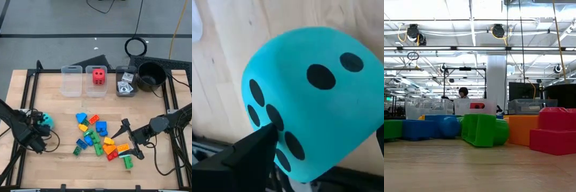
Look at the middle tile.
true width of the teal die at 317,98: 0.068 m
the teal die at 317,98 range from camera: 0.080 m
